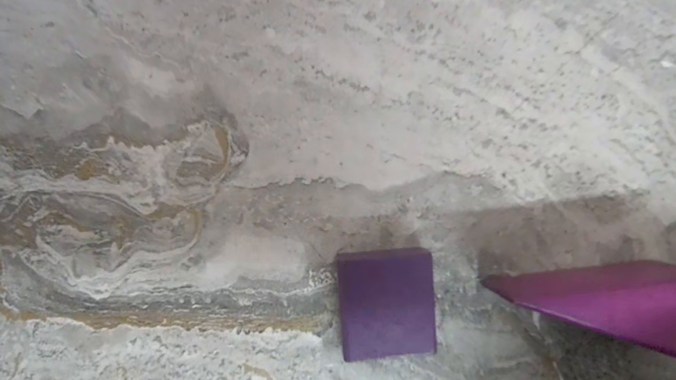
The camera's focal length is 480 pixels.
[request] Imagine someone sliding the purple cube near 388,303 over to the purple wedge. Right or left, in the image?
[reply] right
[request] From this view, does the purple cube near 388,303 appear wider than 4 centimetres? (yes/no)
[reply] no
